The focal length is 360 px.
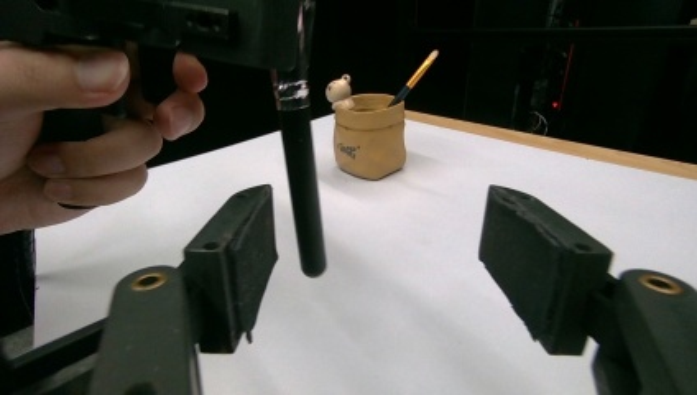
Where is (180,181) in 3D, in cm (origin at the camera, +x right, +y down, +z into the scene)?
(-20.3, -1.9, 43.0)

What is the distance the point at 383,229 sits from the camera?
304 millimetres

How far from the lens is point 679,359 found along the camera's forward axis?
0.050m

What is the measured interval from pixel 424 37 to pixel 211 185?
48.62 inches

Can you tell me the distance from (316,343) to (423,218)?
0.506 ft

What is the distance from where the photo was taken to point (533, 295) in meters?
0.081

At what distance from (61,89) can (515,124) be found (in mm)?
1823

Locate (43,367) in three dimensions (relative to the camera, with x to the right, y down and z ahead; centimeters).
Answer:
(-16.5, 9.3, 19.3)

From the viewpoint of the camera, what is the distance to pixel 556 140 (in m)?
0.493

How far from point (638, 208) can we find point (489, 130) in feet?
0.902

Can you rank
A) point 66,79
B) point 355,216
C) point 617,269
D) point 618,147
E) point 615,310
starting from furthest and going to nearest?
point 618,147
point 355,216
point 617,269
point 66,79
point 615,310

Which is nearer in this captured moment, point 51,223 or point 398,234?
point 51,223

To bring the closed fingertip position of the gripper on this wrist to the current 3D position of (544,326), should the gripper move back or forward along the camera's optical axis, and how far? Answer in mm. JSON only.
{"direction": "back", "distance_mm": 35}

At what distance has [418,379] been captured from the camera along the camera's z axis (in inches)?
7.04

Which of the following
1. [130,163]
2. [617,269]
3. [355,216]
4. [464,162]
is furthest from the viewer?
[464,162]

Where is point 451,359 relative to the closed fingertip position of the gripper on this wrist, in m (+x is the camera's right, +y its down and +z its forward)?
(0.046, 0.079, 0.075)

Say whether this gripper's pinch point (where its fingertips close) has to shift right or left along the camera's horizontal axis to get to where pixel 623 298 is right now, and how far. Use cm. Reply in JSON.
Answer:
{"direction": "right", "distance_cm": 4.1}

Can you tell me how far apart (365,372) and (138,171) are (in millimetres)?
157

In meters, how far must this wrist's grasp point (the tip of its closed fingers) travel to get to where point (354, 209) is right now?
0.225

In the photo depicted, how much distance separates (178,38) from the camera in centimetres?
12.4

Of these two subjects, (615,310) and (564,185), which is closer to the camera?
(615,310)

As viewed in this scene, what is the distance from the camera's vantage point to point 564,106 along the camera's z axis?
5.806 ft

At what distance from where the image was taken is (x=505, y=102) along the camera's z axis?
1539 millimetres

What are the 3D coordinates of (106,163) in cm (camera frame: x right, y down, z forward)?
(-11.2, -1.5, 16.4)

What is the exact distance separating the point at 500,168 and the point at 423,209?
12.6cm

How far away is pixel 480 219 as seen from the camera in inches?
11.99
